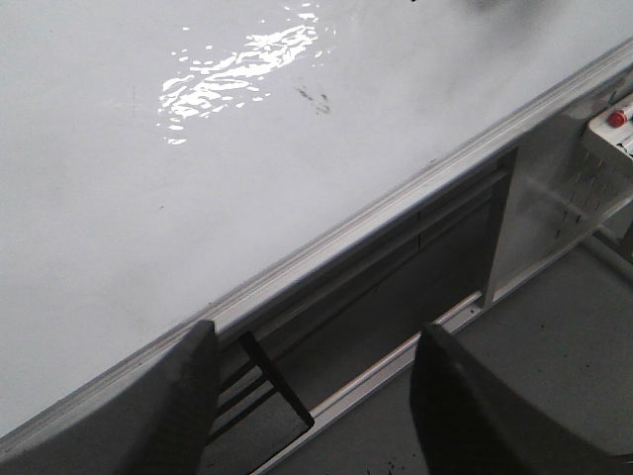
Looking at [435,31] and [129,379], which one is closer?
[129,379]

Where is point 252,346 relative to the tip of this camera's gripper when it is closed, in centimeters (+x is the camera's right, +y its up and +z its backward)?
(-5.5, -7.8, -30.2)

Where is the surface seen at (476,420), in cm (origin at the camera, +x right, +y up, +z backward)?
(2.5, -3.2, -7.7)

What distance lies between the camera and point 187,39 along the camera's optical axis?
26.8cm

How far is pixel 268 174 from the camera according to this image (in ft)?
0.980

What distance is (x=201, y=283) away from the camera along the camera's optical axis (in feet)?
0.978

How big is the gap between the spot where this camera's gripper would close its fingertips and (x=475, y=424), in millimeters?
46

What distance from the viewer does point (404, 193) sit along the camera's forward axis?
331 millimetres

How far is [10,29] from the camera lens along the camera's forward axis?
0.240 metres

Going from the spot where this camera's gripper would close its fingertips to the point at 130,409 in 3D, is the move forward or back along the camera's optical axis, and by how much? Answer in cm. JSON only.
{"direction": "back", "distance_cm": 4.2}

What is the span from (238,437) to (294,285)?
0.284 m

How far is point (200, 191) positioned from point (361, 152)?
0.348ft

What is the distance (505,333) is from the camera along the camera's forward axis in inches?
45.25

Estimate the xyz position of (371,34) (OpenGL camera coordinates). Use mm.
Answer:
(34, 114, -304)

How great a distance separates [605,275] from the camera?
3.914 feet

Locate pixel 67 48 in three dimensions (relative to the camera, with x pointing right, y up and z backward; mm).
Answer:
(-126, 85, -249)

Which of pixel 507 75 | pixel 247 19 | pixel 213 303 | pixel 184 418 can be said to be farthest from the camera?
pixel 507 75

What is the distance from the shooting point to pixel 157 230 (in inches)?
11.12

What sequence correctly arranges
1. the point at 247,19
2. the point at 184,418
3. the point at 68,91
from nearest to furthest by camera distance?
the point at 184,418
the point at 68,91
the point at 247,19

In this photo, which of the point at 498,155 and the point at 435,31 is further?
the point at 498,155

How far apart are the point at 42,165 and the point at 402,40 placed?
0.222m

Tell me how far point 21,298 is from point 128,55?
142 millimetres

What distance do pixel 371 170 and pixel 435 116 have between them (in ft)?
0.192

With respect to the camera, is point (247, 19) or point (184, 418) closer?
point (184, 418)

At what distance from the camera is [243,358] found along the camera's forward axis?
41.9 centimetres

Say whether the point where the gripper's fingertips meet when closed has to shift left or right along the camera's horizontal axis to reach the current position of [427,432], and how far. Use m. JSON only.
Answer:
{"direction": "right", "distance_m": 0.023}

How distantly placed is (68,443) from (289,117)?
249 millimetres
